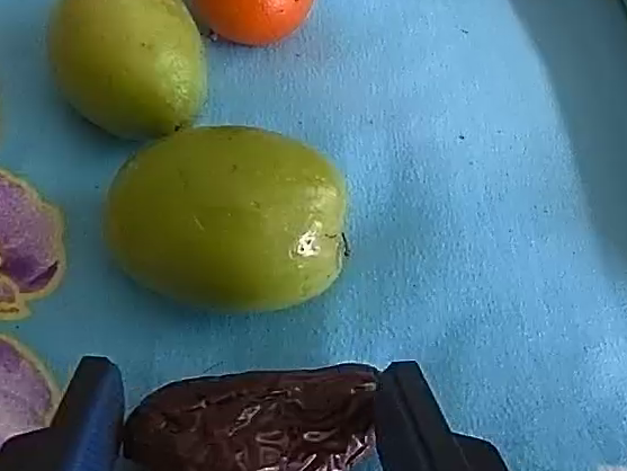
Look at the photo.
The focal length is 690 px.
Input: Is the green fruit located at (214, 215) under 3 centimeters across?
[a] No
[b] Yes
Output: [a] No
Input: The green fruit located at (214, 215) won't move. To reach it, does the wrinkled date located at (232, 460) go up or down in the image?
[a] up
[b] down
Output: [a] up
